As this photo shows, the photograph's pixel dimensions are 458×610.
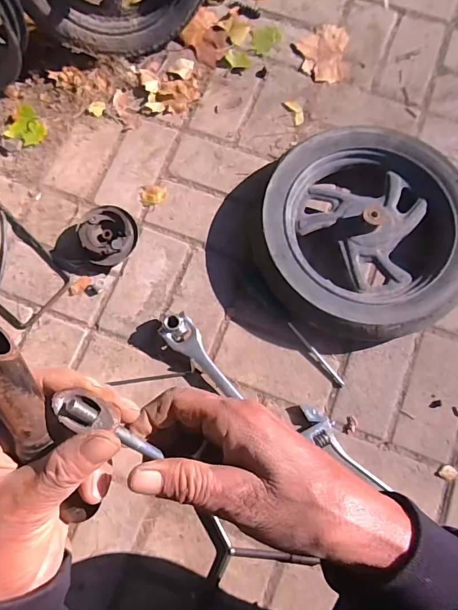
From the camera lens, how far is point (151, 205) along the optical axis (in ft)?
2.39

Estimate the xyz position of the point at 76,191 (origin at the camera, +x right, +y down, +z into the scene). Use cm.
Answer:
(-27.4, -20.1, 73.5)

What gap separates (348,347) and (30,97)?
0.74 meters

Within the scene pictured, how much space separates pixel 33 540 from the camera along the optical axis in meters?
0.20

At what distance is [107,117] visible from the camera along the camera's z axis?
781mm

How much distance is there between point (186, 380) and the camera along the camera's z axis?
638 mm

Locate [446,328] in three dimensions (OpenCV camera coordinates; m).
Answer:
(0.356, 0.039, 0.679)

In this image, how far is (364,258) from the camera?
0.65 m

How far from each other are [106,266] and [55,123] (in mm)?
313

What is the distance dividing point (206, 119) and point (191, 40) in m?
0.19

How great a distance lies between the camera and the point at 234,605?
0.55m

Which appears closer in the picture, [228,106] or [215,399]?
[215,399]

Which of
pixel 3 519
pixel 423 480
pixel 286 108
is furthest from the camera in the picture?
pixel 286 108

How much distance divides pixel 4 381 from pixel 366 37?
947 millimetres

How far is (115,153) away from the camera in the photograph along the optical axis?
2.490ft

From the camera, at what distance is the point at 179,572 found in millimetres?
579

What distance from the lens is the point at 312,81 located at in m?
0.80

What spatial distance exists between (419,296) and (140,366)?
0.45 metres

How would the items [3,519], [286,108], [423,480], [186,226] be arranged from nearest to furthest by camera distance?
[3,519]
[423,480]
[186,226]
[286,108]

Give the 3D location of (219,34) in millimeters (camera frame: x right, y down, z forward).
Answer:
(-20, -530, 833)

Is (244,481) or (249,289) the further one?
(249,289)

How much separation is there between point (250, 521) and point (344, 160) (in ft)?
2.14

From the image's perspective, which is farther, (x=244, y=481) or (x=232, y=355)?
(x=232, y=355)
